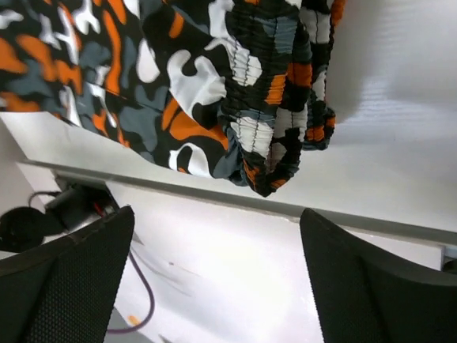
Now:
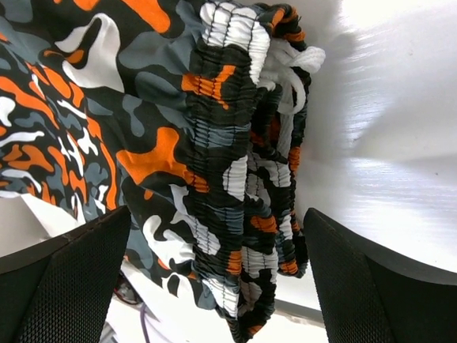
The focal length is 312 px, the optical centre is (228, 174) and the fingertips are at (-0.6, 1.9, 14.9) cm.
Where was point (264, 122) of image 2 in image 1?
out of view
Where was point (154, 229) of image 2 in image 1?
[182, 63]
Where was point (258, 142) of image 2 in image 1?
out of view
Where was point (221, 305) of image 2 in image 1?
[250, 149]
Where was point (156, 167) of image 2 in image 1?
out of view
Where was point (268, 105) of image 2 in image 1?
out of view
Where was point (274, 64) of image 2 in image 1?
out of view
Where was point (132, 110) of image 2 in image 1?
out of view
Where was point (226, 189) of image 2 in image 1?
out of view
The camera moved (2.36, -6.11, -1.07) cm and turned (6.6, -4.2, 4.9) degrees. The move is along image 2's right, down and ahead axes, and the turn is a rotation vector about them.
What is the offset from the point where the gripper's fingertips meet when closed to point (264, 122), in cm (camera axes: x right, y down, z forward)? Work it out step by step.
In image 1: out of view, so can't triangulate
Estimated depth ≈ 15.0 cm
Right of the camera = (x − centre x) × depth ÷ focal length = (264 − 228) × 15.0 ÷ 312 = 1.7 cm
Down from the camera = (y − centre y) × depth ÷ focal length = (122 − 174) × 15.0 ÷ 312 = -2.5 cm
From the fingertips = (right, down, depth) − fingertips = (1.7, -2.5, 15.0) − (-0.6, 1.9, 14.9) = (2.3, -4.4, 0.1) cm
Between the fingers? no
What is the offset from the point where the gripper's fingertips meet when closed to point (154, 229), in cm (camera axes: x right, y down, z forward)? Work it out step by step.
In image 1: (182, 63)
Lens distortion: small
Without the rotation = (182, 63) rotated by (-6.6, 4.2, -4.9) degrees = (199, 106)
Shift in y = 106 − 229 = -123 px
Pixels from centre = 106 − 174 = -68 px
Depth = (focal length × move down − pixels from centre × move ahead) ÷ shift = (312 × (-6.11) − (-68) × (-1.07)) ÷ (-123) = (-1906.32 − 72.76) ÷ (-123) = -1979.08 ÷ (-123) = 16.1 cm
Right of the camera = (x − centre x) × depth ÷ focal length = (154 − 228) × 16.1 ÷ 312 = -3.8 cm
Down from the camera = (y − centre y) × depth ÷ focal length = (229 − 174) × 16.1 ÷ 312 = 2.8 cm
From the fingertips = (right, down, depth) − fingertips = (-3.8, 2.8, 16.1) − (-0.6, 1.9, 14.9) = (-3.2, 0.9, 1.2) cm
Between the fingers? maybe
